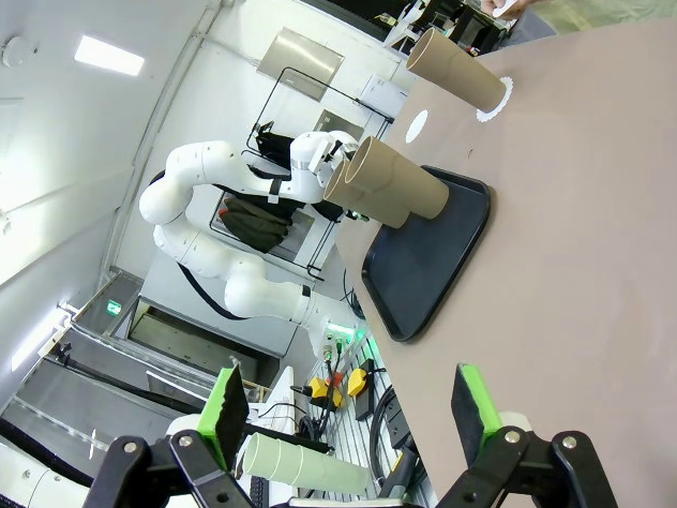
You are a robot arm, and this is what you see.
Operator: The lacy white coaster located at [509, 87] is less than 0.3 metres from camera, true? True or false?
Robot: false
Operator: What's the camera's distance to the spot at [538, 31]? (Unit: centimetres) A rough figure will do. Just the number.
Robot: 214
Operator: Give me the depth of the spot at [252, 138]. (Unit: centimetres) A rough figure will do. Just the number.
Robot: 407
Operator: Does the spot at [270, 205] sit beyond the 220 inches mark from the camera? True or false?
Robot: false
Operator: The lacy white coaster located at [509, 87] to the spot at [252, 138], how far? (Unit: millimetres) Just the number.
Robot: 3843
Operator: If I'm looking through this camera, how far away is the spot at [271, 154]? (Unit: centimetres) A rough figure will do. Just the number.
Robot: 405
